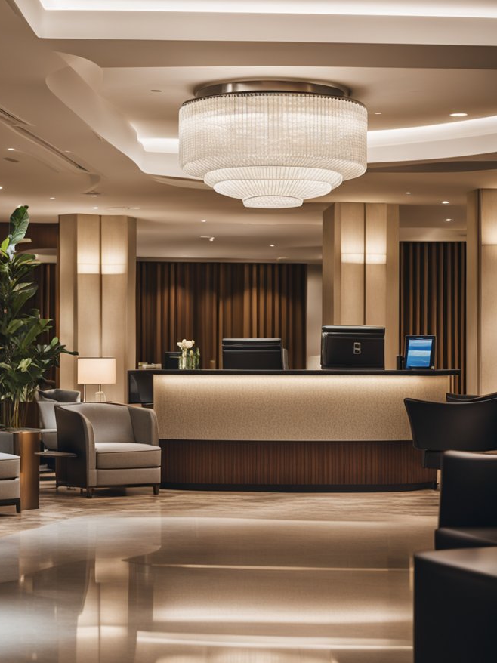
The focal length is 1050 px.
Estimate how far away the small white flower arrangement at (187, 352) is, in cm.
1115.6
